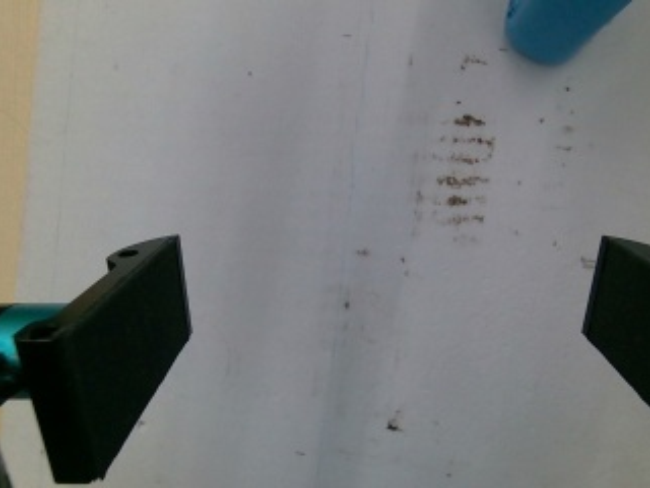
From where this photo was taken, how far away is the spot at pixel x=155, y=23? No need to be exact.
=> The spot at pixel x=155, y=23 lies at roughly 27 centimeters from the camera.
how far away is the spot at pixel x=482, y=39 from the spot at pixel x=84, y=232
No need to be exact.
=> distance from the spot at pixel x=84, y=232 to the spot at pixel x=482, y=39 is roughly 26 centimeters
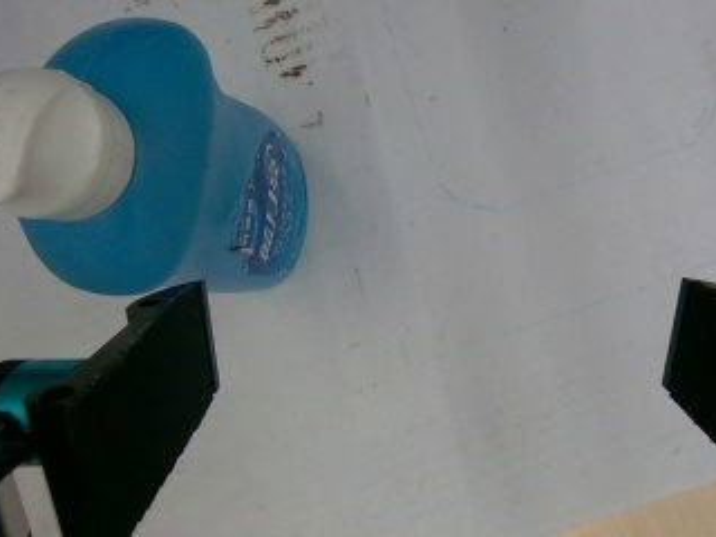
From where this photo was taken, how far away is the spot at pixel x=495, y=157? No need to be exact.
=> The spot at pixel x=495, y=157 lies at roughly 29 centimeters from the camera.
how far away is the spot at pixel x=444, y=289 from the spot at pixel x=309, y=193
No need to be exact.
=> distance from the spot at pixel x=309, y=193 to the spot at pixel x=444, y=289 is roughly 10 centimeters
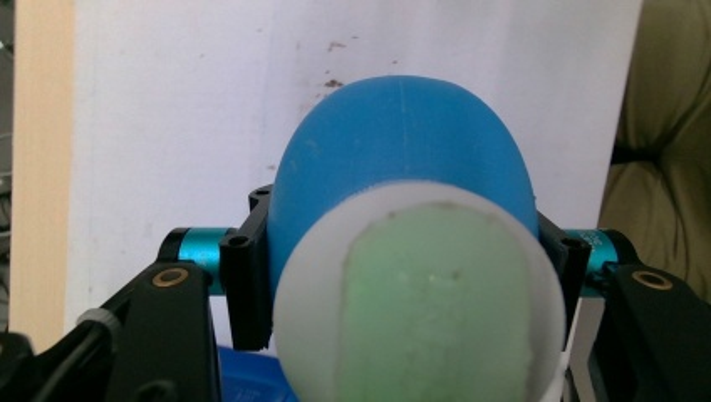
From where this photo was taken, how far away is the spot at pixel x=280, y=42? No need to be exact.
=> The spot at pixel x=280, y=42 lies at roughly 32 centimeters from the camera.
how far away is the spot at pixel x=446, y=275 from the spot at pixel x=274, y=262
No need to be exact.
=> distance from the spot at pixel x=274, y=262 to the spot at pixel x=446, y=275 is roughly 4 centimeters
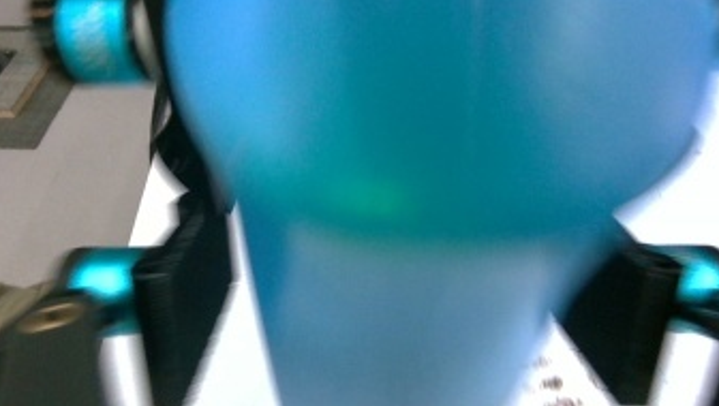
From where this photo was taken, how far away is the spot at pixel x=615, y=336? No need to be exact.
=> The spot at pixel x=615, y=336 lies at roughly 8 centimeters from the camera.
how far away is the spot at pixel x=546, y=357 from the spot at pixel x=48, y=208
No need to be exact.
=> distance from the spot at pixel x=48, y=208 to the spot at pixel x=546, y=357 is roughly 126 centimeters
